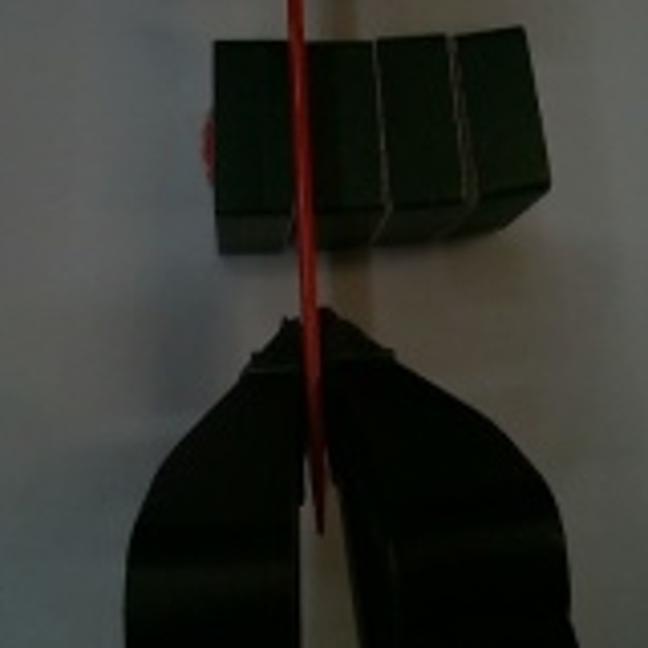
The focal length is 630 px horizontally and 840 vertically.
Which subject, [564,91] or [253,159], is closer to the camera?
[253,159]

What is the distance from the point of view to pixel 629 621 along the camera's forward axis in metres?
0.186

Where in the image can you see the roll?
[407,143]

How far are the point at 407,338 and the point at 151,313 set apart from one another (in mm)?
74

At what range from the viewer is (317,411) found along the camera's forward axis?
11.2 cm

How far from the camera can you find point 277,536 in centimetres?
7.4

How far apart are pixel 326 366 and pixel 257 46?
70 mm

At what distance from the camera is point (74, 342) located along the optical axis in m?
0.174

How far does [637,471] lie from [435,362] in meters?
0.065

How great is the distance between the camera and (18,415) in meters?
0.171

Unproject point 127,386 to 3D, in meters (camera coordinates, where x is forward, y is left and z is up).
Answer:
(0.174, 0.055, -0.013)

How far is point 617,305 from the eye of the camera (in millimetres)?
194

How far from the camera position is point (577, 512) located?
187 mm

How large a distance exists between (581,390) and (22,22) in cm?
18.7

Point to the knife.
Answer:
(297,14)

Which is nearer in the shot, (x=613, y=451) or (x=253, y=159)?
(x=253, y=159)

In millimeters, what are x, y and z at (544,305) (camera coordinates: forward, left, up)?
(191, -66, 4)

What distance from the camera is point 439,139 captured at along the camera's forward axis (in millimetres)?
153

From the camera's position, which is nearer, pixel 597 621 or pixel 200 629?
pixel 200 629
